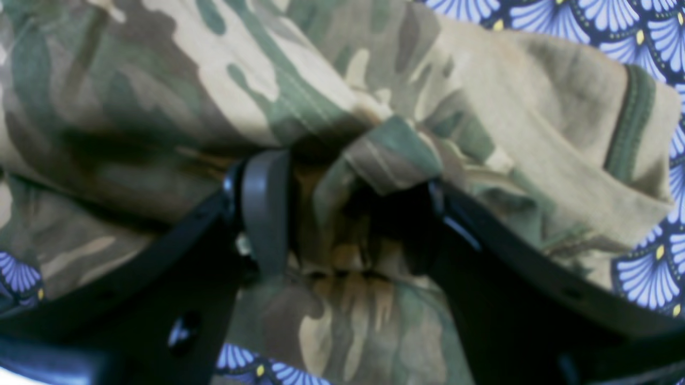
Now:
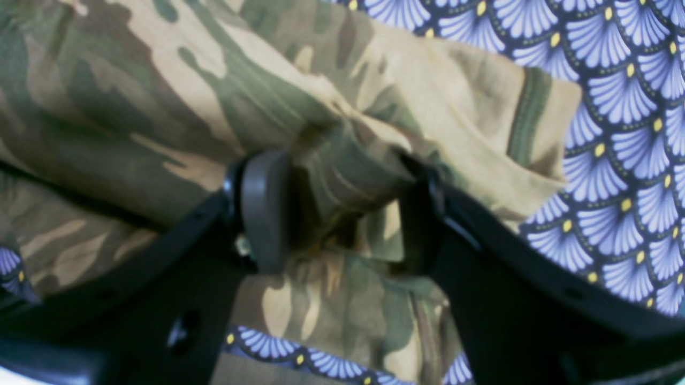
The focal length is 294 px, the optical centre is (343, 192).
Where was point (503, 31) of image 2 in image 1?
[587, 22]
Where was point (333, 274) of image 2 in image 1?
[382, 305]
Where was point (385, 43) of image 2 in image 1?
[453, 41]
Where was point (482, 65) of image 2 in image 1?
[573, 61]
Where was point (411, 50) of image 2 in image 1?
[483, 48]
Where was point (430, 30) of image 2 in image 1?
[499, 21]
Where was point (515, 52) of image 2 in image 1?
[602, 47]
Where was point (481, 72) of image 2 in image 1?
[572, 70]
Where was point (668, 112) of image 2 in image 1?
out of view
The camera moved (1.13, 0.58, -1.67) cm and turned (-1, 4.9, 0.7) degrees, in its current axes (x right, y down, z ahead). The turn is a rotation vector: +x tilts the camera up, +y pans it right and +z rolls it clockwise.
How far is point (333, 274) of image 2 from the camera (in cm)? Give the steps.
In image 1: (382, 305)
Lens distortion: small
Corrected for the turn = (382, 305) rotated by (1, -4.9, -0.7) degrees = (358, 298)
Parallax in x = 358 - 333 = 25 px
Pixels from centre = 358 - 343 = 15 px
Depth = (focal length * move right - pixels from centre * move ahead) / parallax = (294 * 1.13 - 15 * (-1.67)) / 25 = (332.22 - (-25.05)) / 25 = 357.27 / 25 = 14.3 cm
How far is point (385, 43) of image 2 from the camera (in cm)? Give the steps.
In image 1: (453, 41)
Lens distortion: small
Corrected for the turn = (453, 41) rotated by (1, -4.9, -0.7) degrees = (424, 38)
Parallax in x = 424 - 385 = 39 px
Pixels from centre = 424 - 343 = 81 px
Depth = (focal length * move right - pixels from centre * move ahead) / parallax = (294 * 1.13 - 81 * (-1.67)) / 39 = (332.22 - (-135.27)) / 39 = 467.49 / 39 = 12.0 cm
